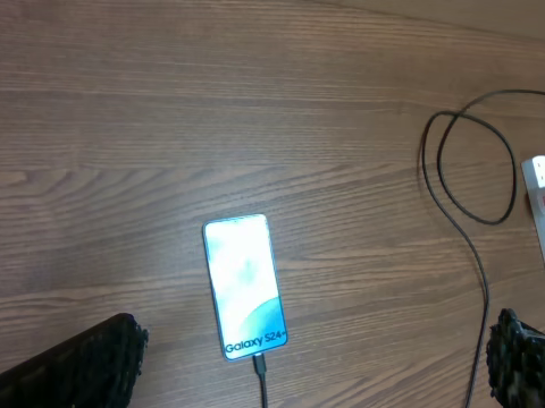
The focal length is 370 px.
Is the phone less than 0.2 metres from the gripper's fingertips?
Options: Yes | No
No
